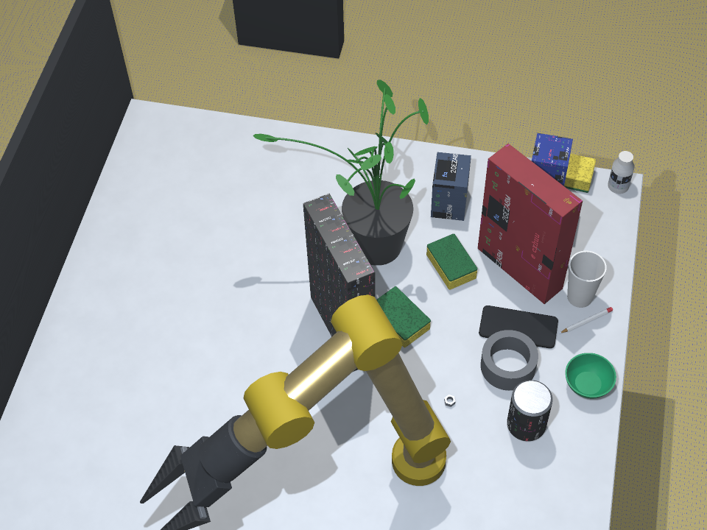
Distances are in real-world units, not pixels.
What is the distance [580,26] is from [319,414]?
2.139 meters

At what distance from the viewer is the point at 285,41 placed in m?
3.929

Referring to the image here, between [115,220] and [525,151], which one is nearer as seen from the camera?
[115,220]

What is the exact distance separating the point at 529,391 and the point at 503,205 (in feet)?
1.210

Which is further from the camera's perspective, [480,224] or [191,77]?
[191,77]

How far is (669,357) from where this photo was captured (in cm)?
331.4

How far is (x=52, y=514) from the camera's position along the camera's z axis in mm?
2234

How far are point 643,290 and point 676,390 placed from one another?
12.58 inches

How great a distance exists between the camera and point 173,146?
8.914 ft

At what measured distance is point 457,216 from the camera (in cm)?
258.0

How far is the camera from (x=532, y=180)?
227.2 centimetres

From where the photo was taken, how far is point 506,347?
240.7 centimetres

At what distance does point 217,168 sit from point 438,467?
2.804ft

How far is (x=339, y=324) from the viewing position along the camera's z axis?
1794 mm

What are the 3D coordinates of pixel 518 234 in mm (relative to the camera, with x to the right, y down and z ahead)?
(319, -59, 2385)

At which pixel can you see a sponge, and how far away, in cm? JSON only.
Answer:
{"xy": [451, 261], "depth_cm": 248.7}

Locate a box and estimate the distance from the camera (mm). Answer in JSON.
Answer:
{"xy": [450, 186], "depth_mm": 2499}

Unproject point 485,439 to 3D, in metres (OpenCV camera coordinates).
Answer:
(0.247, 0.326, 2.305)
